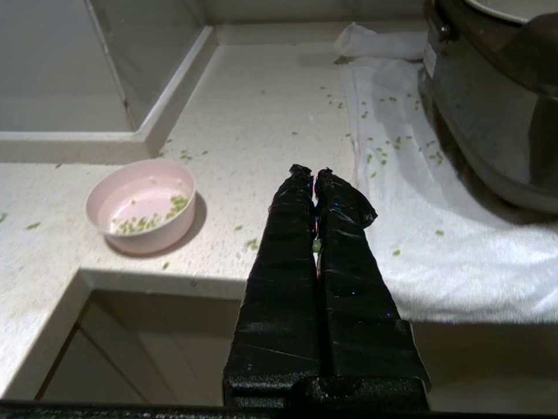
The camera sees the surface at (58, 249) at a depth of 42.7cm.
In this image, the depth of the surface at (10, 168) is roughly 53.8cm.
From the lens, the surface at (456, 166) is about 48.3cm away.
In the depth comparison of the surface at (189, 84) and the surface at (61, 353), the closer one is the surface at (61, 353).
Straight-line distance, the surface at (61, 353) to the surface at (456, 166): 50.4cm.
